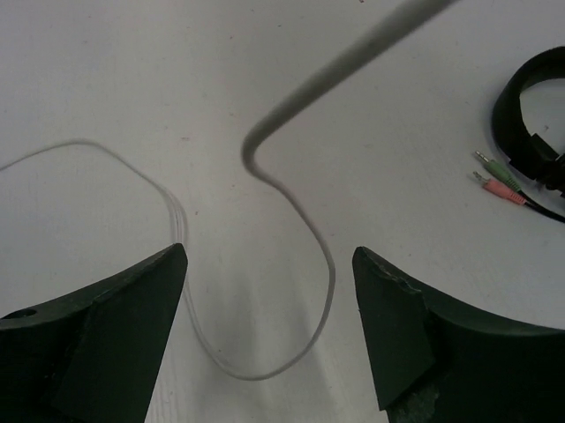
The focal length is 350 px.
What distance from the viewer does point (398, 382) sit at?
0.095 meters

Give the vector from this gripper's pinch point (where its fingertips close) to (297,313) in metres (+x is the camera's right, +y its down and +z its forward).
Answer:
(0.016, 0.047, 0.079)

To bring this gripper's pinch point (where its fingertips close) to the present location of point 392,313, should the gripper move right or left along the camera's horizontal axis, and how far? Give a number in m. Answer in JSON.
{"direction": "right", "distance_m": 0.038}

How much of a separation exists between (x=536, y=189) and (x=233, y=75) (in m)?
0.280

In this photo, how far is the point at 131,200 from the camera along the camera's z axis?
25.1 cm

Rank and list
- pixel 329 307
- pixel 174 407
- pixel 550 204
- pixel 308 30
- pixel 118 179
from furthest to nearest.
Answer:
pixel 308 30 → pixel 550 204 → pixel 118 179 → pixel 329 307 → pixel 174 407

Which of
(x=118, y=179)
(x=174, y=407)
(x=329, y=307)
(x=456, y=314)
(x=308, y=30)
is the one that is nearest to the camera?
(x=456, y=314)

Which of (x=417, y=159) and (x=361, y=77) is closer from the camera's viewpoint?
(x=417, y=159)

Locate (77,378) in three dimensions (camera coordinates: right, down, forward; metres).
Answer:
(-0.043, 0.034, 0.072)

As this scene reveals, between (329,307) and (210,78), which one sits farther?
(210,78)

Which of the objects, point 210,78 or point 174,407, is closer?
point 174,407

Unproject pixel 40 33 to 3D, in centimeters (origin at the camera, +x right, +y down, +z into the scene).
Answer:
(-22.1, -16.8, 31.2)

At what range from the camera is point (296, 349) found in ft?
0.716

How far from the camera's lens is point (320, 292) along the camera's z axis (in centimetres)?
23.6

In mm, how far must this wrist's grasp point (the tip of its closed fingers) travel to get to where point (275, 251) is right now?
96

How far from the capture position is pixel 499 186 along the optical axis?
0.280m

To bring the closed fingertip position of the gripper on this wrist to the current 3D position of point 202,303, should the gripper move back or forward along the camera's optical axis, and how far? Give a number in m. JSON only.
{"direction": "forward", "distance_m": 0.075}

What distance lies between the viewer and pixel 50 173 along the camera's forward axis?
253 millimetres

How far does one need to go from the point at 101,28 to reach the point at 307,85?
202 millimetres

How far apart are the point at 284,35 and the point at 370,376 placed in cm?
31.2

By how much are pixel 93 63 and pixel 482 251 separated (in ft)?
1.183

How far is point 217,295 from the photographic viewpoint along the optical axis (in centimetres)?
22.8

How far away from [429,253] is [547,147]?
0.413 feet

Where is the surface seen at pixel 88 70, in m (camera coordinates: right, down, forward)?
(-0.170, -0.128, 0.299)

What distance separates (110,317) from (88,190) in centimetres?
19.7

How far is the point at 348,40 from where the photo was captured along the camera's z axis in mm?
347

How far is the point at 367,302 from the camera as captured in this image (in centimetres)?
12.8
